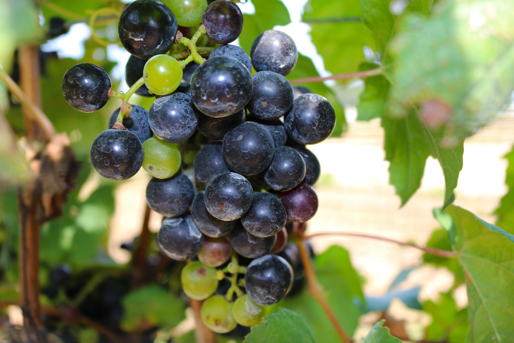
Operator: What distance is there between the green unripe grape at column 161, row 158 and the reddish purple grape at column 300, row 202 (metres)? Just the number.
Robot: 0.046
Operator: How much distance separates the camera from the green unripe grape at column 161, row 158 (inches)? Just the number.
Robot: 5.3
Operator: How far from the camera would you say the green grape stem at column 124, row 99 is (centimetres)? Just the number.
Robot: 12.5
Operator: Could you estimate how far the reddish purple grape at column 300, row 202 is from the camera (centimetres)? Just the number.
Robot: 13.9
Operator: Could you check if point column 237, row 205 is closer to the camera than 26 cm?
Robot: Yes.
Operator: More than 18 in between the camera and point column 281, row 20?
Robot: No.
